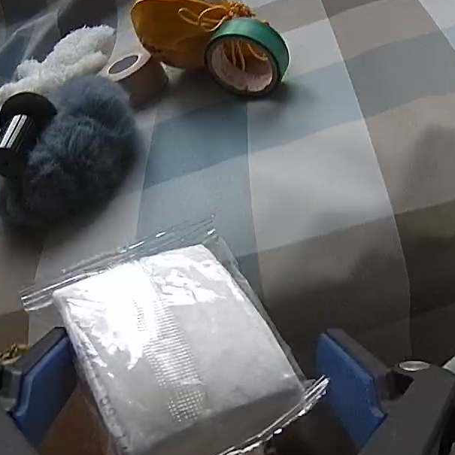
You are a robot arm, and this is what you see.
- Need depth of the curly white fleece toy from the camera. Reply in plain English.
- In this image, the depth of the curly white fleece toy is roughly 40.7 centimeters.
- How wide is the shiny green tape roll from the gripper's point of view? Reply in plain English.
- Measured across, the shiny green tape roll comes to 4.5 centimeters.
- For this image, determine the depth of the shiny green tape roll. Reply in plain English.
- Looking through the camera, the shiny green tape roll is about 32.4 centimeters away.
